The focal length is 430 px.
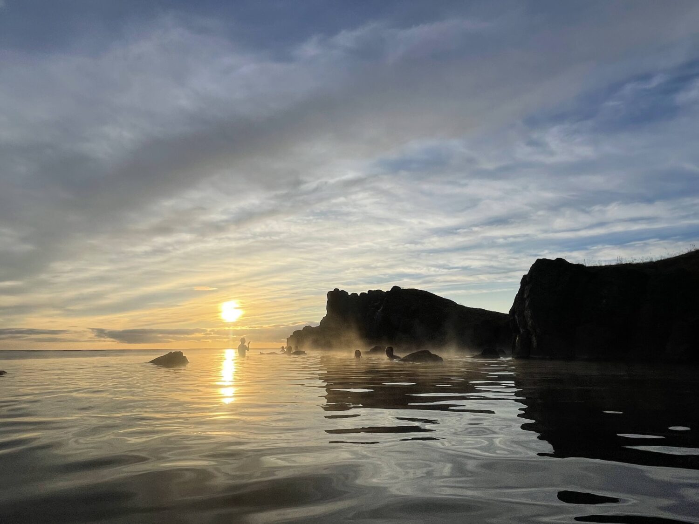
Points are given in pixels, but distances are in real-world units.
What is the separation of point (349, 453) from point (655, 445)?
12.9 feet

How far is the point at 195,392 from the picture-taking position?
41.7 feet

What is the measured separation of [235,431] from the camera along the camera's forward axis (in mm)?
6680

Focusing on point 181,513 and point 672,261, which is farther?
point 672,261

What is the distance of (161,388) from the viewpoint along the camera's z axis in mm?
13953

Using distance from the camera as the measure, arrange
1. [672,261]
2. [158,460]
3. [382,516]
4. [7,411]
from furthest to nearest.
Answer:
[672,261]
[7,411]
[158,460]
[382,516]

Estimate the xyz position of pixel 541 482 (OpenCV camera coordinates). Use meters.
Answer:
(1.80, 2.07, 4.02)

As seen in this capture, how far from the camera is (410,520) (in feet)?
10.3

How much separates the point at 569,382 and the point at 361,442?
1221cm

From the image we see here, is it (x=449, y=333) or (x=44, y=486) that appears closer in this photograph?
(x=44, y=486)

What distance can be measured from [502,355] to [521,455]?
193ft

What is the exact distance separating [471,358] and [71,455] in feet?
141

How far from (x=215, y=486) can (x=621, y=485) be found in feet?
12.3

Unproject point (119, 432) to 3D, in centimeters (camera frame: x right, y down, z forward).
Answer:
(-358, 265, 662)

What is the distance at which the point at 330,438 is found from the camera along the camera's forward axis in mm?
6070

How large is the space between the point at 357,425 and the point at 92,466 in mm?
3797

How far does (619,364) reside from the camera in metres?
30.1

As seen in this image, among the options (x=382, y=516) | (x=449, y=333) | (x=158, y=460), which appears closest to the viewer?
(x=382, y=516)

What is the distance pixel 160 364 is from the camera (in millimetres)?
30031

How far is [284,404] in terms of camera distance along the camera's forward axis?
9758mm

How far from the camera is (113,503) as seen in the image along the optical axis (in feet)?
11.6

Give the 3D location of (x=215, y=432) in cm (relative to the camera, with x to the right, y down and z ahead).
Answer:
(-205, 263, 656)

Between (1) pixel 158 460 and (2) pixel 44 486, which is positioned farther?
(1) pixel 158 460
